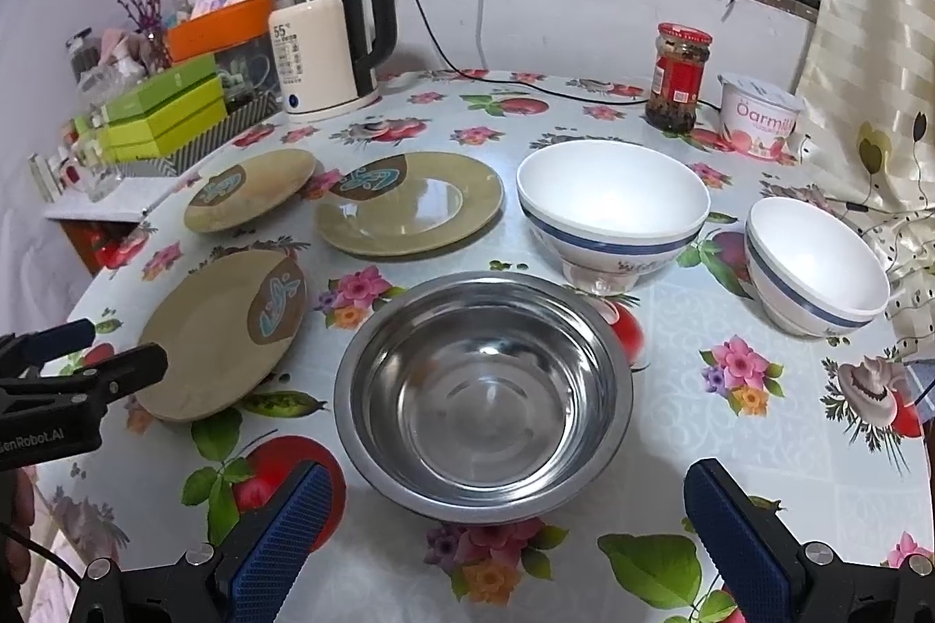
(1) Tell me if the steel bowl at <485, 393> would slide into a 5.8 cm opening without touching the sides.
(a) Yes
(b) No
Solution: b
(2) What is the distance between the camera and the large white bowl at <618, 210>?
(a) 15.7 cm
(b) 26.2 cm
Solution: b
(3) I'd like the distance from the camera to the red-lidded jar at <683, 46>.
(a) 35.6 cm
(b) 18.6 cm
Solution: a
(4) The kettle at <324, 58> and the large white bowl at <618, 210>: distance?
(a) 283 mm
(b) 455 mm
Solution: b
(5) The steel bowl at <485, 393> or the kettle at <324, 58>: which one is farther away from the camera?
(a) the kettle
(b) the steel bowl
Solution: a
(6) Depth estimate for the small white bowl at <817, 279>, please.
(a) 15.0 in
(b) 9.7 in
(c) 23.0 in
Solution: b
